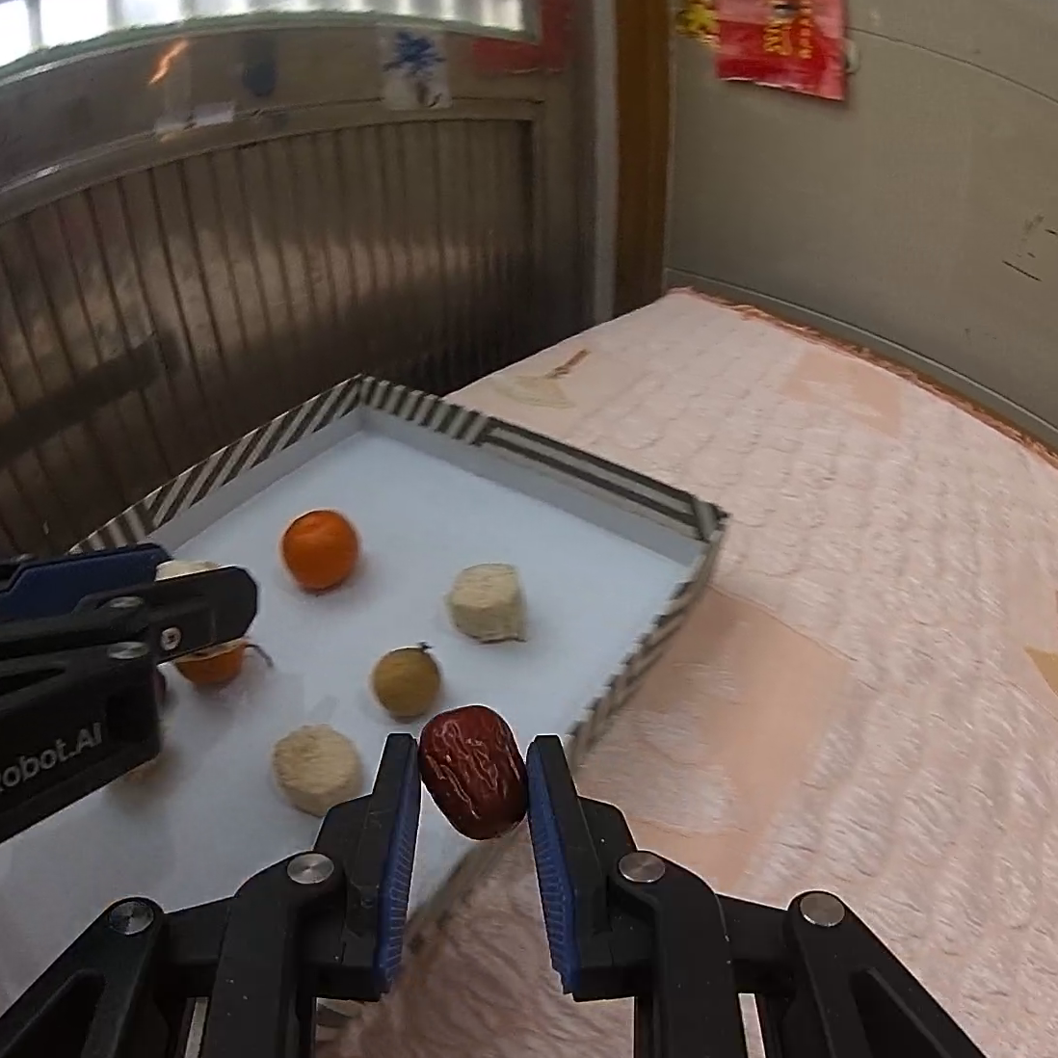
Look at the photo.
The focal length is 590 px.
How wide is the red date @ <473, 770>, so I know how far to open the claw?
20 mm

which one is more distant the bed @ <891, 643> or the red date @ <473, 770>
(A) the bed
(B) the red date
(A)

